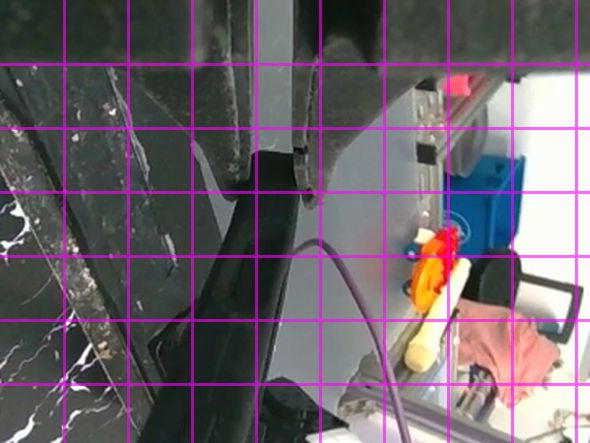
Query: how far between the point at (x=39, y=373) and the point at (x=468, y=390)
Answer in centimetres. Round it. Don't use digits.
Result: One hundred fifteen centimetres.
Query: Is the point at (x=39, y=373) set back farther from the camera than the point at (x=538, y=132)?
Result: No.
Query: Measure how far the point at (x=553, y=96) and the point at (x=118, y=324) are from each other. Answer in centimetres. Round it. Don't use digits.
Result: Two hundred thirty-eight centimetres.
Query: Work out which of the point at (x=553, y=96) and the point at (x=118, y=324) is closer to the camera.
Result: The point at (x=118, y=324).
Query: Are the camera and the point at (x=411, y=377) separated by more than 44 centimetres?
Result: Yes.
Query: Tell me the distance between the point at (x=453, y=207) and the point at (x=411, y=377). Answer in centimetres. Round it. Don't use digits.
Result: One hundred forty-nine centimetres.
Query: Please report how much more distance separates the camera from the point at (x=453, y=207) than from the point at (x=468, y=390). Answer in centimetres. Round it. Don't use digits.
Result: One hundred six centimetres.
